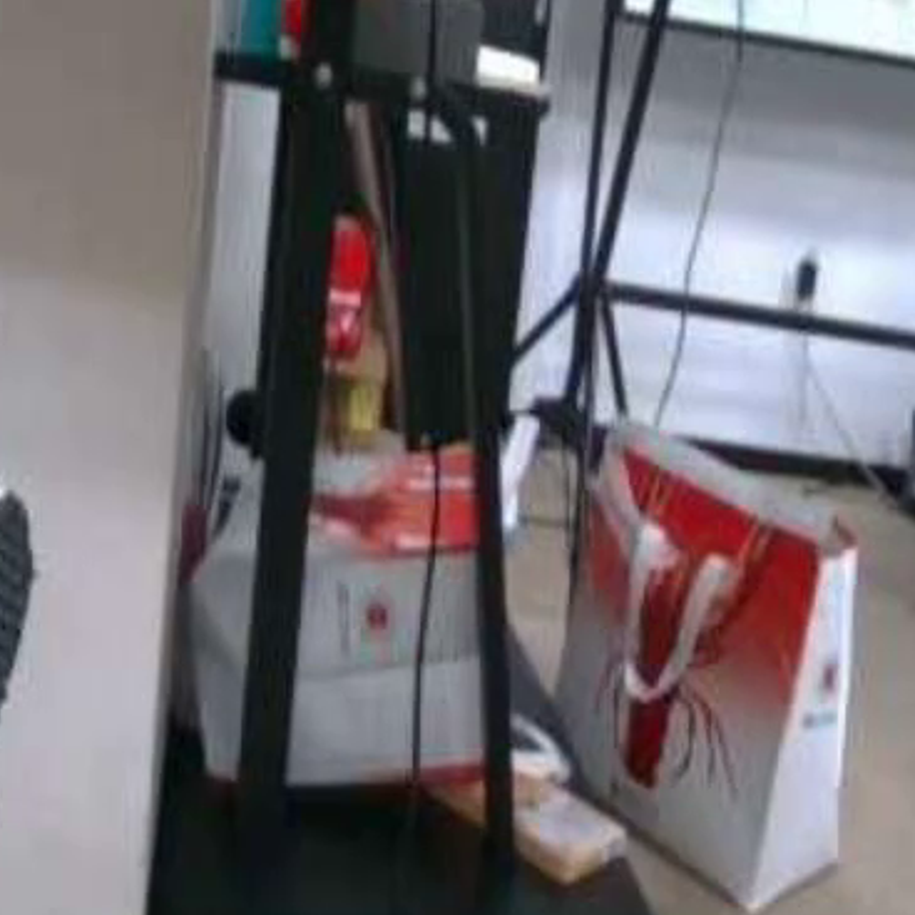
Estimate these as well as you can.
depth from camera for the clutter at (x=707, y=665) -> About 123.3 centimetres.
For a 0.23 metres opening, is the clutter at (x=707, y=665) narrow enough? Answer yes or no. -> No.
